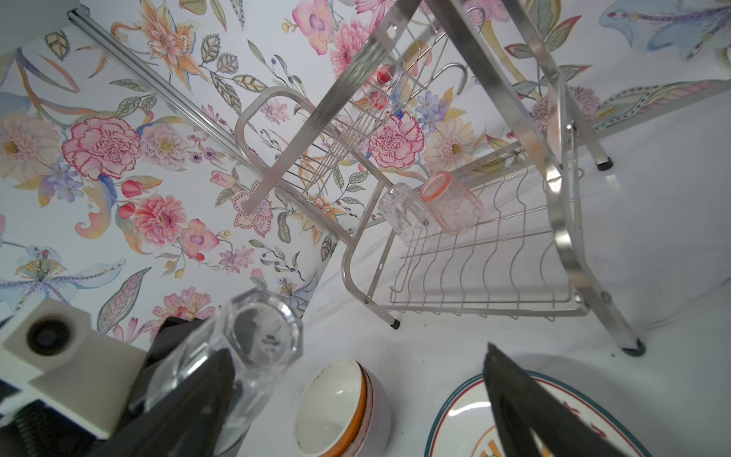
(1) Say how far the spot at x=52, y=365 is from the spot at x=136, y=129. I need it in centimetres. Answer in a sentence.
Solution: The direct distance between the spot at x=52, y=365 and the spot at x=136, y=129 works out to 78.1 centimetres.
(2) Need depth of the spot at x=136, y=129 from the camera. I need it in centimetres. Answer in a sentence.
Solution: The spot at x=136, y=129 lies at roughly 71.4 centimetres from the camera.
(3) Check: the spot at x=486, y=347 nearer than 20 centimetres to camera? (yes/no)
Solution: No
